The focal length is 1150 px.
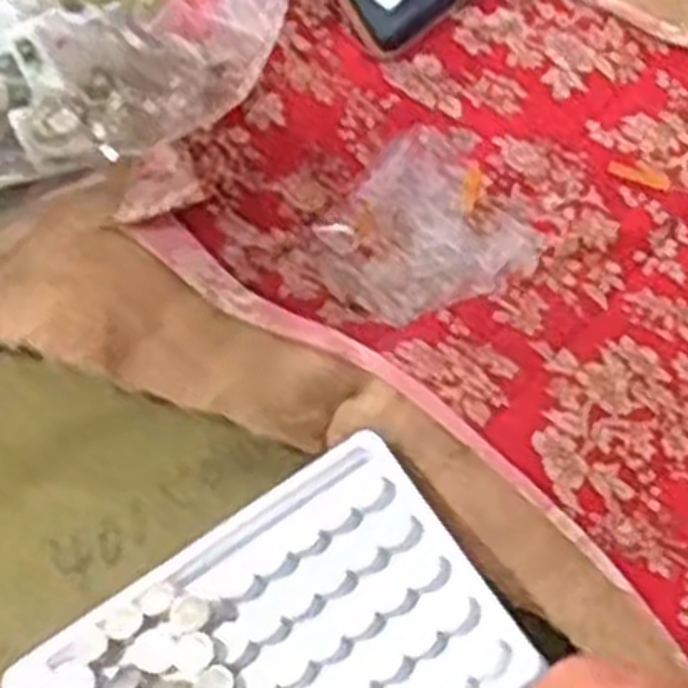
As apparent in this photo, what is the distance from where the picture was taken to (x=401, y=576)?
34.2 centimetres

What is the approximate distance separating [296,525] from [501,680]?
8.0cm

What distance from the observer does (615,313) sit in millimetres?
376

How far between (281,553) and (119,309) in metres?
0.103

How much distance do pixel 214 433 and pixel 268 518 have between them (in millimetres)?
40

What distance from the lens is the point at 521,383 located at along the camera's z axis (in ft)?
1.200

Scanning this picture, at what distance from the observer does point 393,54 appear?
431mm

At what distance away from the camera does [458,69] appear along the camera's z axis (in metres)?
0.427

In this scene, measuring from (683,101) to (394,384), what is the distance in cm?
15.1

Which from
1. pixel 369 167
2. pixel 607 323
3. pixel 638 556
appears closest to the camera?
pixel 638 556

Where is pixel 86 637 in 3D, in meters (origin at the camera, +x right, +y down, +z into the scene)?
(-0.074, 0.086, 0.350)

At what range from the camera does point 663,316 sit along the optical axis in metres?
0.371

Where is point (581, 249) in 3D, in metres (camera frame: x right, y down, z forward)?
(0.081, -0.032, 0.387)

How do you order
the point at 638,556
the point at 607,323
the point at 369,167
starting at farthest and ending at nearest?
the point at 369,167 > the point at 607,323 > the point at 638,556

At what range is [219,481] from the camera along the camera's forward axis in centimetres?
38.1

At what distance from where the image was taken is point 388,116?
42.5 centimetres

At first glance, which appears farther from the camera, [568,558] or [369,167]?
[369,167]

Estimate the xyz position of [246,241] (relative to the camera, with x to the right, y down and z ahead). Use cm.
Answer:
(-3.3, -3.5, 41.1)

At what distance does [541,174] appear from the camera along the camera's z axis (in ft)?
1.322

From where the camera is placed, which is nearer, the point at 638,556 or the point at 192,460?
the point at 638,556

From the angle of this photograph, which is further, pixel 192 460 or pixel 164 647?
pixel 192 460

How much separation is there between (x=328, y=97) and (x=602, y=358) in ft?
0.475

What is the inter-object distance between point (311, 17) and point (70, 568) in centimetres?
21.6
